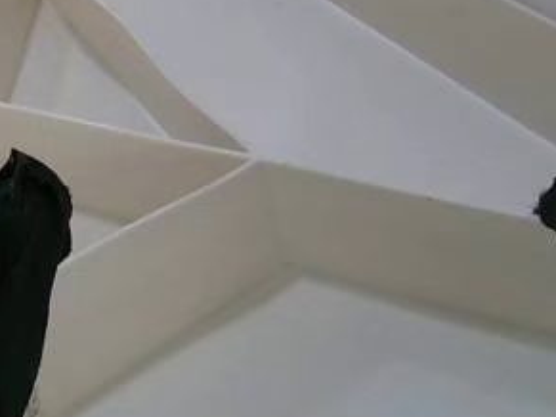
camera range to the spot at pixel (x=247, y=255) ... 16.5 cm.
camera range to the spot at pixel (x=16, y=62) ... 23.9 cm.
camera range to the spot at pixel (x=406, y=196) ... 14.5 cm.
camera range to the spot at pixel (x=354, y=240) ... 15.9 cm.
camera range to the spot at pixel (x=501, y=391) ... 14.6 cm.
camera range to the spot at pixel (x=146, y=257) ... 15.6 cm.
